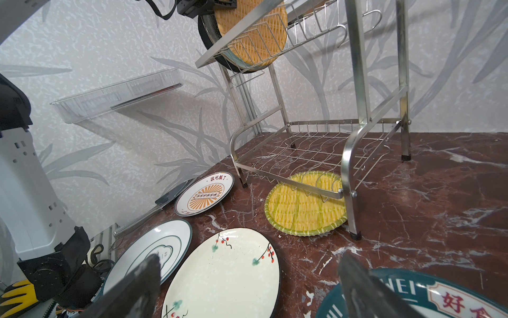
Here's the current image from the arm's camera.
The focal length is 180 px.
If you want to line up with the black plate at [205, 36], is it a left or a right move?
left

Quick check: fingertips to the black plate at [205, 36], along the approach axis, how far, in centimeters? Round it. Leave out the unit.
37

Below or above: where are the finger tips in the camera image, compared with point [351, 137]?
below

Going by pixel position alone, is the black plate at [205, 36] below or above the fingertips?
above

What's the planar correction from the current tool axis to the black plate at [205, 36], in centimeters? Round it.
8 to the left and 13 up

